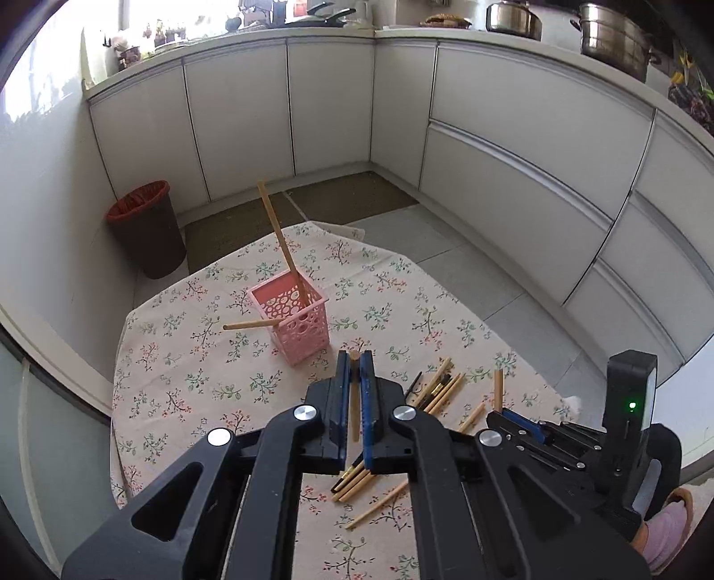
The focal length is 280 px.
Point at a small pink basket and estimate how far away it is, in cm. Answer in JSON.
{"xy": [301, 335], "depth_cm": 34.2}
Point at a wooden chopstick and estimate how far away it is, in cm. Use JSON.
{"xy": [284, 248], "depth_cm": 34.3}
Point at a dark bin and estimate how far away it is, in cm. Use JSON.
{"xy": [142, 220], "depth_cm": 66.5}
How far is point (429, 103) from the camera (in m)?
0.821
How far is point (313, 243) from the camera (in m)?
0.541
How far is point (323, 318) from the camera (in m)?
0.350
